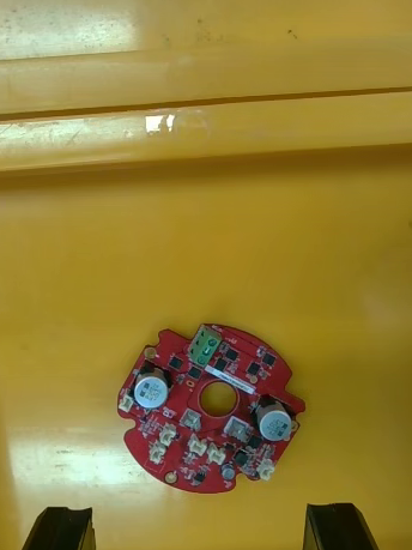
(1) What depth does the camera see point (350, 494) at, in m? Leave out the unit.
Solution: 0.262
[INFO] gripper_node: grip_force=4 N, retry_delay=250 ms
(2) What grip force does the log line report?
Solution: 4 N
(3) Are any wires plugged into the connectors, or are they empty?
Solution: The connectors are empty, with no wires plugged in.
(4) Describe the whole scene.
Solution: A roughly round red circuit board with a hole in the middle lies on a shiny yellow surface. It carries a green terminal block, several small white connectors and two large round silver-topped parts. The dark tips of a gripper show at the bottom corners, and a raised yellow ledge runs across the top.
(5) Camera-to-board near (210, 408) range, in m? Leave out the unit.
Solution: 0.241
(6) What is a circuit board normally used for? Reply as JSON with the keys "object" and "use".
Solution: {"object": "circuit board", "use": "holding and connecting electronic components"}
